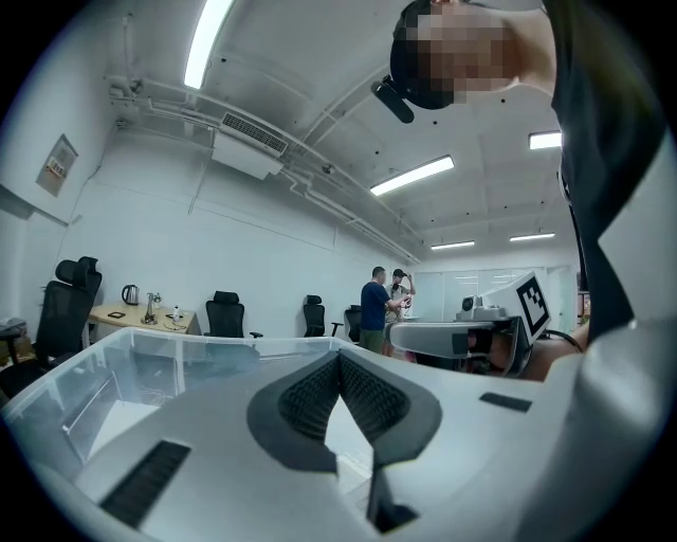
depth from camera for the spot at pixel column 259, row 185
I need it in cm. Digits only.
236.9

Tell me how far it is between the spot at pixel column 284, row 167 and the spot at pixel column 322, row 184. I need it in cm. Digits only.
96.3

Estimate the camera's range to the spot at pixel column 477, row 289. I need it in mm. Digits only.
3985

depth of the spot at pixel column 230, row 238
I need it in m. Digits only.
2.050

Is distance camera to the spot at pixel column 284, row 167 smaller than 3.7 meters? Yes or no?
yes

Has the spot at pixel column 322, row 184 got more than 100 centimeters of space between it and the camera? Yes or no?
yes

